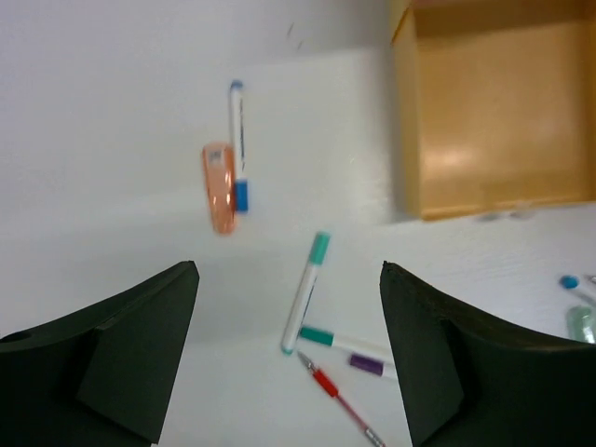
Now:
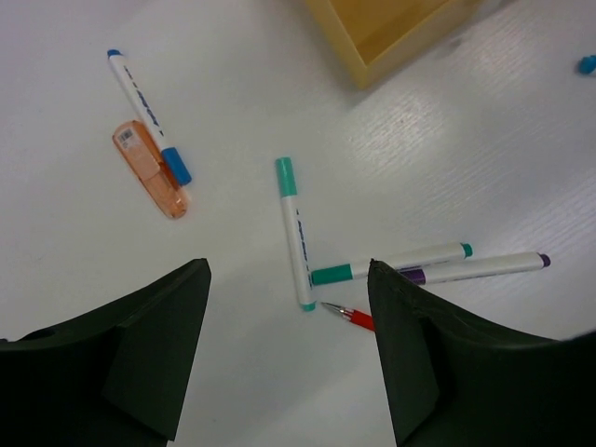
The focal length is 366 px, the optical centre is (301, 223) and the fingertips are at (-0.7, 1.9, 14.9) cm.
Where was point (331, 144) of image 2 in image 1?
[365, 242]
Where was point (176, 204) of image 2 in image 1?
[227, 225]
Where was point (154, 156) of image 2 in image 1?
[228, 180]
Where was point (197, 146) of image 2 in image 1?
[265, 189]
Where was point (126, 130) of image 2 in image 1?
[217, 150]
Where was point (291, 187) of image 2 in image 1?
[319, 258]
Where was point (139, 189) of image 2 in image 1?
[203, 198]
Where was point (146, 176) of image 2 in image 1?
[214, 192]
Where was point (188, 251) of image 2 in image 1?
[216, 264]
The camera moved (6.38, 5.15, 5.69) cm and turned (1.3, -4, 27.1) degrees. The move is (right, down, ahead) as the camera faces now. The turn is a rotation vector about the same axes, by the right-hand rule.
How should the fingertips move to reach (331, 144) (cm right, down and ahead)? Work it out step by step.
Same point in image 1: (365, 242)
Lens distortion: small
Without the rotation = (365, 242) rotated by (-1.3, 4, -27.1) degrees = (394, 213)
Parallax in y = 213 - 144 = 69 px
Pixels from centre = 213 - 223 = -10 px
Depth = (focal length · move down - pixels from centre · move ahead) / parallax = (366 · 5.15 - (-10) · 5.69) / 69 = (1884.9 - (-56.9)) / 69 = 1941.8 / 69 = 28.1 cm
Right of the camera = (x - centre x) · depth / focal length = (331 - 301) · 28.1 / 366 = 2.3 cm
Down from the camera = (y - centre y) · depth / focal length = (144 - 223) · 28.1 / 366 = -6.1 cm
From the fingertips = (right, down, depth) - fingertips = (2.3, -6.1, 28.1) - (-0.7, 1.9, 14.9) = (3.0, -8.0, 13.2) cm
Between the fingers? no
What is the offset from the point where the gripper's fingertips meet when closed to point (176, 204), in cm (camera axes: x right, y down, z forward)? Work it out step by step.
Same point in image 1: (227, 225)
Lens distortion: small
Without the rotation = (227, 225) rotated by (-1.3, 4, -27.1) degrees = (263, 260)
Parallax in x = 263 - 176 = 87 px
Pixels from centre = 263 - 301 = -38 px
Depth = (focal length · move right - pixels from centre · move ahead) / parallax = (366 · 6.38 - (-38) · 5.69) / 87 = (2335.08 - (-216.22)) / 87 = 2551.3 / 87 = 29.3 cm
Right of the camera = (x - centre x) · depth / focal length = (176 - 301) · 29.3 / 366 = -10.0 cm
Down from the camera = (y - centre y) · depth / focal length = (204 - 223) · 29.3 / 366 = -1.5 cm
From the fingertips = (right, down, depth) - fingertips = (-10.0, -1.5, 29.3) - (-0.7, 1.9, 14.9) = (-9.3, -3.4, 14.4) cm
Between the fingers? no
